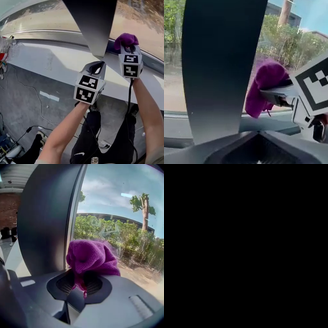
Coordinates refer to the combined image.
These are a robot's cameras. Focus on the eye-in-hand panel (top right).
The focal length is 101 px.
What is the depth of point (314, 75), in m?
0.116
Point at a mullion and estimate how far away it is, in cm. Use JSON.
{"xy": [228, 9], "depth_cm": 7.6}
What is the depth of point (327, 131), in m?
0.156
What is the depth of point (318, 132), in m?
0.162
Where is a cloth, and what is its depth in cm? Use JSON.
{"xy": [264, 83], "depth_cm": 22.4}
